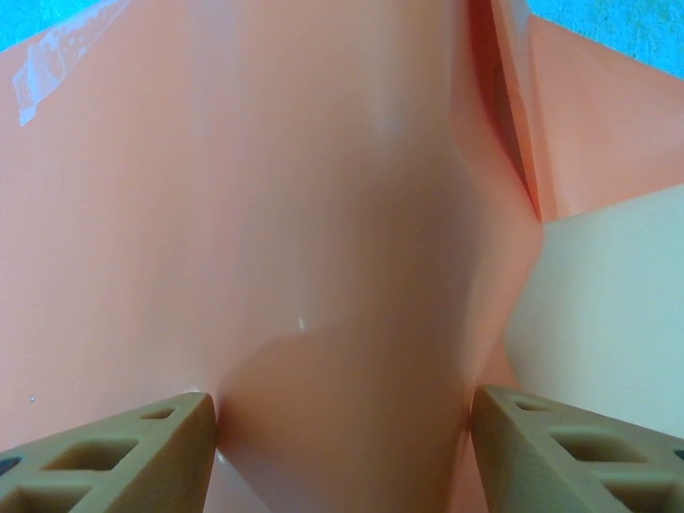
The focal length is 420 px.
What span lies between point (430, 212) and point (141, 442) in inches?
2.83

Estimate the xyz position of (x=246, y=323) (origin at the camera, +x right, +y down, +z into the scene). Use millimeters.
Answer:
(-22, 17, 99)

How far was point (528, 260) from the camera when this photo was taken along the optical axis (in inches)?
4.48

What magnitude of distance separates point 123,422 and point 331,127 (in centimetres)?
7.3

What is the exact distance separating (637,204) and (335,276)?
8.2 cm

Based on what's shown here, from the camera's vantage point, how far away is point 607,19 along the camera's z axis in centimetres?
10.9

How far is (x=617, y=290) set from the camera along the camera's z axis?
11.0cm

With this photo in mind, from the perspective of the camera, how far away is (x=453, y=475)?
0.09 meters

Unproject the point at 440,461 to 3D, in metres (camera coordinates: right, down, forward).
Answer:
(0.023, 0.046, 0.092)

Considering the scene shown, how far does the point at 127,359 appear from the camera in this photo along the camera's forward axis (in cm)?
11.4

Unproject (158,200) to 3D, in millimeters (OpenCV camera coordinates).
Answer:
(-48, -14, 111)

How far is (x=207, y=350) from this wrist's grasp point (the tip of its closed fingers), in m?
0.04

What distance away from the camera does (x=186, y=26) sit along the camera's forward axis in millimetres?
103

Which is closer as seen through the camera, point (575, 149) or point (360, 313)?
point (360, 313)

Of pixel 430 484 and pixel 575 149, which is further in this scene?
pixel 575 149

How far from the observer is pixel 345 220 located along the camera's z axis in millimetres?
94

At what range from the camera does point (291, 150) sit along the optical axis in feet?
0.32

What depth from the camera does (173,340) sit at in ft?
0.36

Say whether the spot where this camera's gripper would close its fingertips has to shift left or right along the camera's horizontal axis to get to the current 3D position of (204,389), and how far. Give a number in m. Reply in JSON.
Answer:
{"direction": "left", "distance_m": 0.034}

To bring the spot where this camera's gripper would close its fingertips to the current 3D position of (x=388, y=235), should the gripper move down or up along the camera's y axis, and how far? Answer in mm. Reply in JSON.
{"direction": "up", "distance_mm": 38}

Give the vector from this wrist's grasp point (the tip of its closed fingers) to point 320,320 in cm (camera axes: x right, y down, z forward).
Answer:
(-0.5, -1.9, 0.0)

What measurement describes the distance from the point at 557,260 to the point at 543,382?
0.04 meters

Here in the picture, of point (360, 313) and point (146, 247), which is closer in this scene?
point (360, 313)

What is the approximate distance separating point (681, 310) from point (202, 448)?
0.391 ft

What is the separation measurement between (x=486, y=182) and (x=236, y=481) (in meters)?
0.09
